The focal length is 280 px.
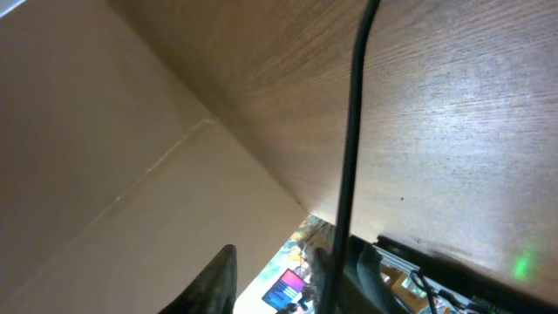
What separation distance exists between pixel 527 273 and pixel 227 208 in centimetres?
60.6

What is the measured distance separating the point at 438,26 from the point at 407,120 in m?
0.09

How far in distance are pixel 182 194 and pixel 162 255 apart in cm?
15.8

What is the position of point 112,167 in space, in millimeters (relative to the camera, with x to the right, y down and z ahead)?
(-375, 27, 641)

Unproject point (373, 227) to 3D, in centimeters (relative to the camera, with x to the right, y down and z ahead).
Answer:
(16.8, 12.3, 48.9)

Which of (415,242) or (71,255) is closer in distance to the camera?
(415,242)

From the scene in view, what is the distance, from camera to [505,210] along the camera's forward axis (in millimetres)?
212

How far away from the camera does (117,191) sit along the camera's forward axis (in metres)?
0.65

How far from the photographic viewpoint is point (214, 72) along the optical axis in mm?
471

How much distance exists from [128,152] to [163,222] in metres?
0.19

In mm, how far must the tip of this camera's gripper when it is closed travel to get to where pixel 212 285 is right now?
33

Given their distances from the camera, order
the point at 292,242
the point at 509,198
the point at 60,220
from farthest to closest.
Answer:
the point at 292,242 → the point at 60,220 → the point at 509,198

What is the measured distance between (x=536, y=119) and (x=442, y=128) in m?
0.06

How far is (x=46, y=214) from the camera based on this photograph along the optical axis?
1.972ft

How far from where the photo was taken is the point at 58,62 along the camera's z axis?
59.6 cm

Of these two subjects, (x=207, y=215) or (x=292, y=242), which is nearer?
(x=207, y=215)

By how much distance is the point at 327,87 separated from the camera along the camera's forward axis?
0.862 ft

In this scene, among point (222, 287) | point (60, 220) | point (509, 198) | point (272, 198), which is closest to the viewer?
point (222, 287)

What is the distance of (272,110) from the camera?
1.340 ft

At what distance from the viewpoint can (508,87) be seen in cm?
14.2

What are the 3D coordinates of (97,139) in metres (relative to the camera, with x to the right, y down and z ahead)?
(-0.401, -0.038, 0.628)

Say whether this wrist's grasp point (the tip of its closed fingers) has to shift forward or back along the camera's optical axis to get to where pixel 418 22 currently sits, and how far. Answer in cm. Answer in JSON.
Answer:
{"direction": "forward", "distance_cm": 5.6}

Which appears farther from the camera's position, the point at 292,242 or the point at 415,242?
the point at 292,242

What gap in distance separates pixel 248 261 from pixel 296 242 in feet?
6.10

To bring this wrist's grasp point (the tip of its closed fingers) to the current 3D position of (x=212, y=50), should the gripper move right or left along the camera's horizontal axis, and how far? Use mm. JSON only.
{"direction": "left", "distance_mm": 92}

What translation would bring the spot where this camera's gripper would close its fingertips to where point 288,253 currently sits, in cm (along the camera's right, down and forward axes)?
(10.3, 82.7, 241.0)

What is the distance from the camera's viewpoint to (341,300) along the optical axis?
6.1 centimetres
